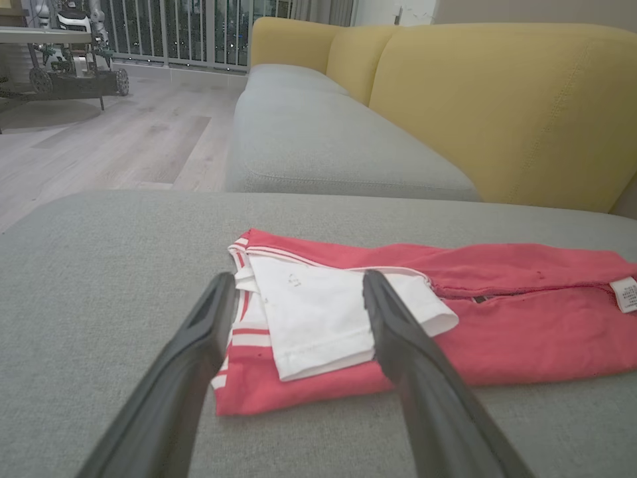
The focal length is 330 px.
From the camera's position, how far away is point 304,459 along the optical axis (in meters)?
0.183

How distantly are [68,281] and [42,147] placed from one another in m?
1.659

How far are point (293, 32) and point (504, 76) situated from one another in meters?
2.075

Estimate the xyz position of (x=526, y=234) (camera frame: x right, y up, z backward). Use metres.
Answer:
(0.274, 0.006, -0.440)

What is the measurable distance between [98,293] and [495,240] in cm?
43.1

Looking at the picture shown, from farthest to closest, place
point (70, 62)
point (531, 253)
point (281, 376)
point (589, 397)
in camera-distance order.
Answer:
1. point (70, 62)
2. point (531, 253)
3. point (589, 397)
4. point (281, 376)

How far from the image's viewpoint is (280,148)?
69.9 cm

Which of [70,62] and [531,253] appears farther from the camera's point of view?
[70,62]

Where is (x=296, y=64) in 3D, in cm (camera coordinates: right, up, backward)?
(-16.7, 135.5, -243.2)

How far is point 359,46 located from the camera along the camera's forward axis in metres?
1.731

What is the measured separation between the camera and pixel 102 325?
9.02 inches

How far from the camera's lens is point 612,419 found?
0.235 m

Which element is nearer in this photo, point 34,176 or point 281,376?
point 281,376

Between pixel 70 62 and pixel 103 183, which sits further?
pixel 70 62

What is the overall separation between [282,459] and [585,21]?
3.963ft

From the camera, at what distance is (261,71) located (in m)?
1.963

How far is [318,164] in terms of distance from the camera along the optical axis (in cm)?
66.7

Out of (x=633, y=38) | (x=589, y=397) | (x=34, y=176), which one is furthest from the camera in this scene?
(x=34, y=176)

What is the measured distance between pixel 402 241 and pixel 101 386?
12.20 inches

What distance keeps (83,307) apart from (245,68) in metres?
3.638

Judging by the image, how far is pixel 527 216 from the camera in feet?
1.641

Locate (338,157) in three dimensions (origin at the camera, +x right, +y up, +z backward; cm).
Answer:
(4.3, 17.8, -69.7)

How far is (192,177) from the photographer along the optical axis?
132.2 cm
